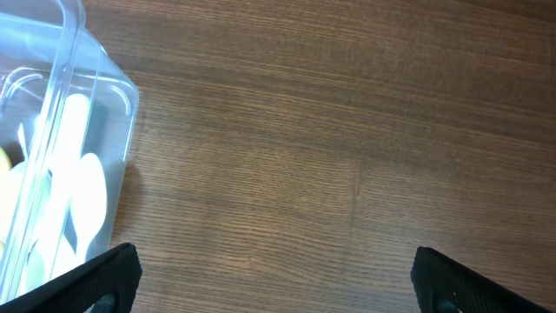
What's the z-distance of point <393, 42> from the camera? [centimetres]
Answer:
25.1
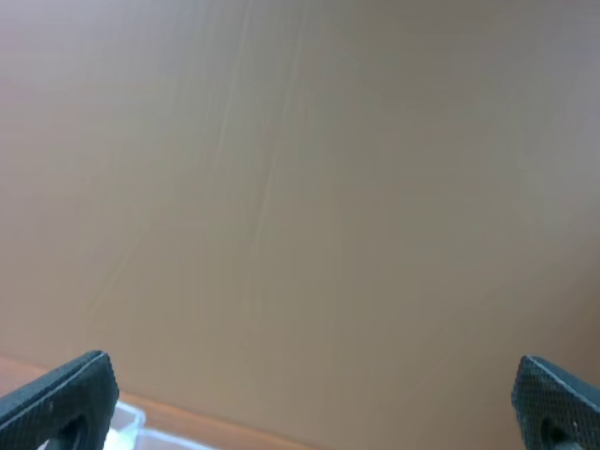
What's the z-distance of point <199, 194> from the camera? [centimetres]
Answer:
66.3
